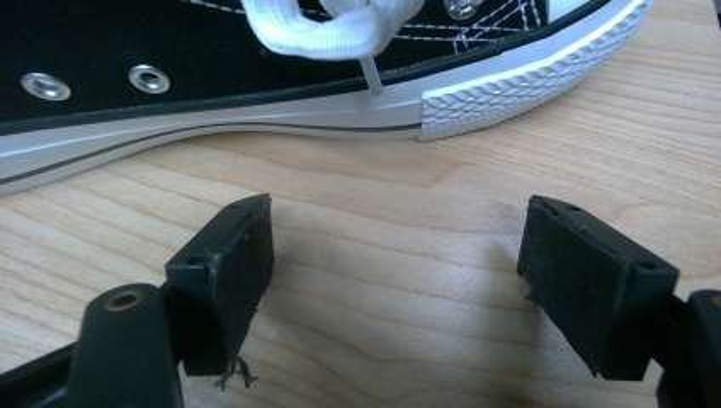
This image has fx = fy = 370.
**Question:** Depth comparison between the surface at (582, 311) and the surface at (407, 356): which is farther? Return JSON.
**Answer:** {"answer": "surface at (407, 356)"}

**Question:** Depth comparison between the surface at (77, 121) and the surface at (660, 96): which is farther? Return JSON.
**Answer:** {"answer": "surface at (660, 96)"}

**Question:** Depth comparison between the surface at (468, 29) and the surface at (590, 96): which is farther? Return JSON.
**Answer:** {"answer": "surface at (590, 96)"}

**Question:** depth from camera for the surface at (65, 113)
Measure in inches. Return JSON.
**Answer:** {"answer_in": 3.6}

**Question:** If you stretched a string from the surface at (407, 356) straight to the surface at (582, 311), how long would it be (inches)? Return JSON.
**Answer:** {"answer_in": 1.7}

